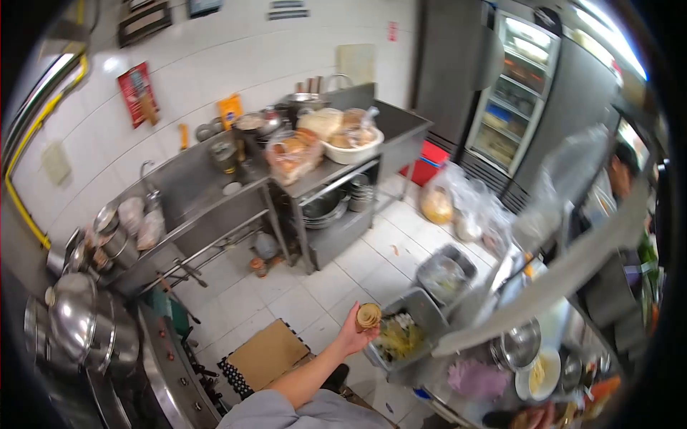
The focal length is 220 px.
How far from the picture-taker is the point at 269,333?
125.6 centimetres

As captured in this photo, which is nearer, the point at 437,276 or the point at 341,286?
the point at 437,276

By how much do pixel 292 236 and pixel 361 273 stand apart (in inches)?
22.19

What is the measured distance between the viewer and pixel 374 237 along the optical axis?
175.3 centimetres

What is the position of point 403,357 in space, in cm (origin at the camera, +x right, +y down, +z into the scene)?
(34.7, 71.3, 91.7)

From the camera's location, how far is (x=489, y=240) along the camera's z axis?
1.58 metres

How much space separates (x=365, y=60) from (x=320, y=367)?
5.764 ft

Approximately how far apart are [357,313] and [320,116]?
89.5 cm

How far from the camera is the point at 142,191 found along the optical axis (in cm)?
83.8

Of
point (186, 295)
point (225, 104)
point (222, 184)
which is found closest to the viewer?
point (225, 104)

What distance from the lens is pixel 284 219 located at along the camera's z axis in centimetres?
143.1

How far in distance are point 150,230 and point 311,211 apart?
919 mm

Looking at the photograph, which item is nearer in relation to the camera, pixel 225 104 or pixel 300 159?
pixel 300 159

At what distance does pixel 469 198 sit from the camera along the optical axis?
1696mm

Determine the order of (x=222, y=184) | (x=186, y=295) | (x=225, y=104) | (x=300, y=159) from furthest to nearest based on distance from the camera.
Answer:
(x=186, y=295) → (x=222, y=184) → (x=225, y=104) → (x=300, y=159)

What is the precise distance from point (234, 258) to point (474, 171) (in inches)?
88.33

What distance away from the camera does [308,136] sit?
957mm

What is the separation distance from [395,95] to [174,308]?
237.9 centimetres

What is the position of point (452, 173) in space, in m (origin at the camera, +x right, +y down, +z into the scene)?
(1.038, -0.379, 1.737)

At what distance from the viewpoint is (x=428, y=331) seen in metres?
1.01

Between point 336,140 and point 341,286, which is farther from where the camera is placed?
point 341,286

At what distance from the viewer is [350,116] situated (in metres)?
0.99

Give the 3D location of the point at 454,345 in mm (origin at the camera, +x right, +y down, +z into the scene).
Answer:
(367, 399, 525)
